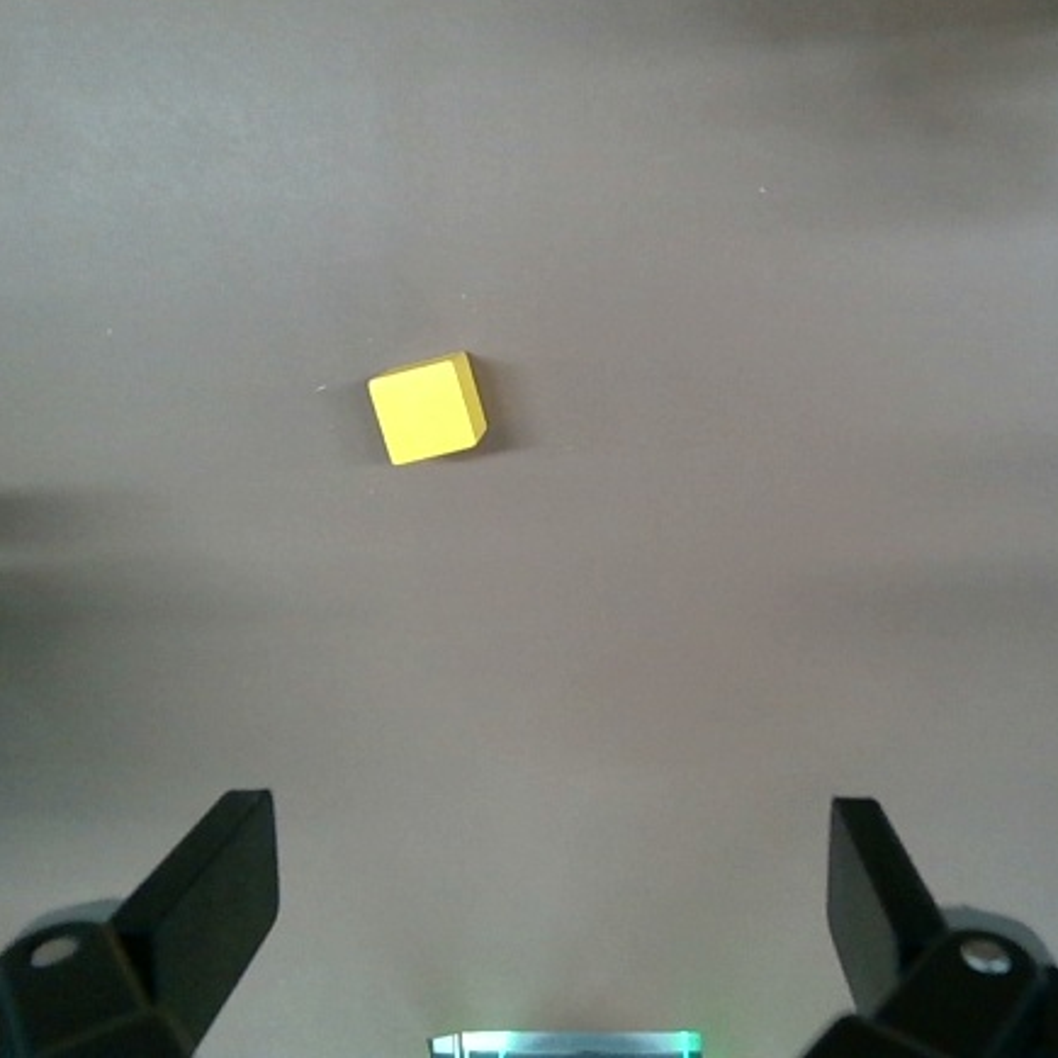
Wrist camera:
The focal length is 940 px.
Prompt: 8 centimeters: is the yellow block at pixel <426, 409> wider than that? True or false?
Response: False

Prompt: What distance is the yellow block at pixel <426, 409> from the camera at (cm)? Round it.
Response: 51 centimeters

